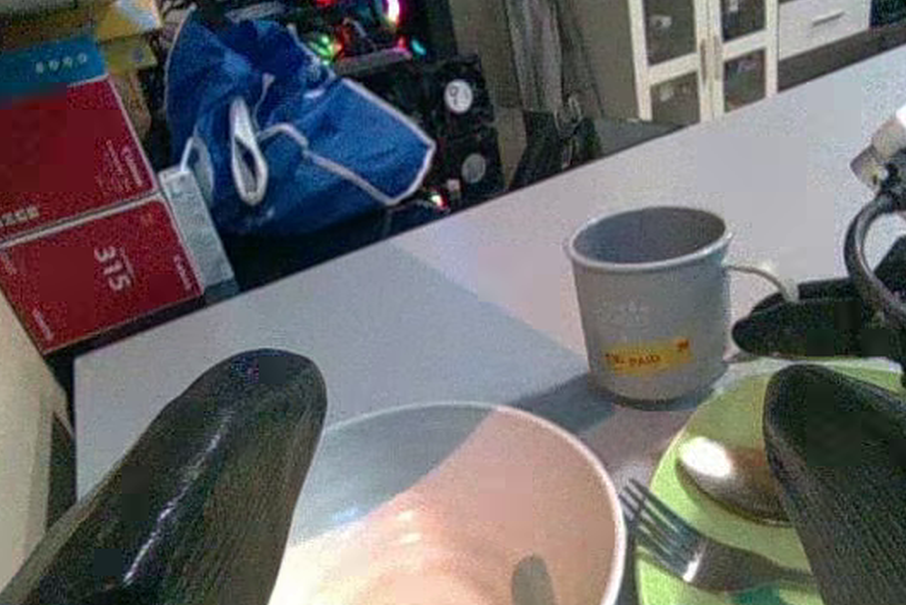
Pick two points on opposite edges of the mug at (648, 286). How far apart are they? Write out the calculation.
Physical size ≈ 10.6 cm
Edges: (586, 224), (723, 361)
Apparent size = √((723 - 586)² + (361 - 224)²) = 194 px
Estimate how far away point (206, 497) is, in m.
0.065
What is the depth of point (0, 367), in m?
0.492
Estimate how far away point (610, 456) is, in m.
0.353
